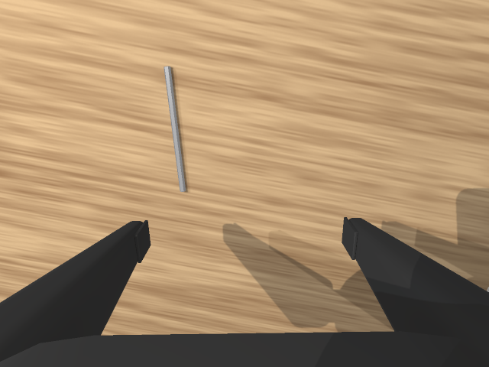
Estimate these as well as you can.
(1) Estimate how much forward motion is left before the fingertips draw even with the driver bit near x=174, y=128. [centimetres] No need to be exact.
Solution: Roughly 5 centimeters.
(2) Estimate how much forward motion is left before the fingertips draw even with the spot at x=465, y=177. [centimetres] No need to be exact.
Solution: Roughly 5 centimeters.
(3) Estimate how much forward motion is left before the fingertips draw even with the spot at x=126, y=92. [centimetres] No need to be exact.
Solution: Roughly 5 centimeters.
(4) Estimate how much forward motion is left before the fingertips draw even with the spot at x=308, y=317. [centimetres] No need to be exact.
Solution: Roughly 5 centimeters.
